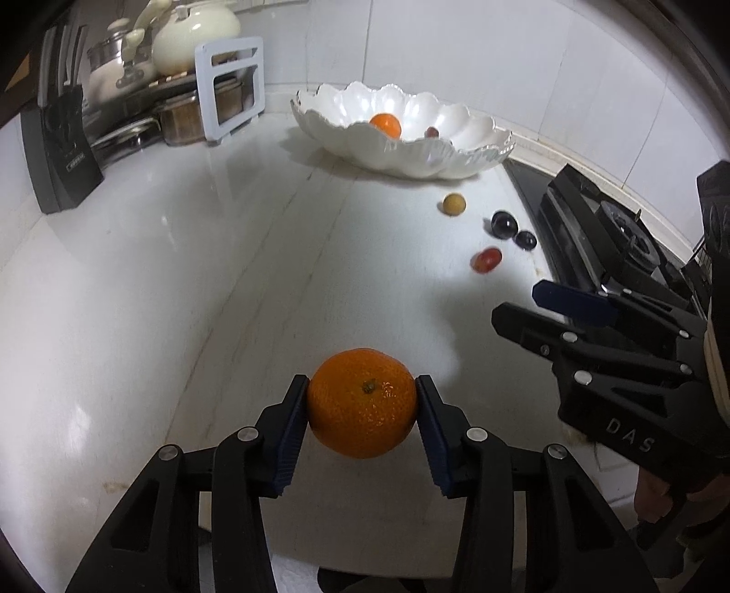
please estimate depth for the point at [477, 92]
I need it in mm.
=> Around 351 millimeters
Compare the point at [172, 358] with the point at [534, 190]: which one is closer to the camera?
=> The point at [172, 358]
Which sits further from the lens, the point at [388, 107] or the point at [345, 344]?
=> The point at [388, 107]
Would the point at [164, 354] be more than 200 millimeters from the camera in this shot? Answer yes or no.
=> No
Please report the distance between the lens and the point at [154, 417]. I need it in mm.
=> Around 122 millimeters
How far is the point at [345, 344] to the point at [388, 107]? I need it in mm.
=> Around 410 millimeters
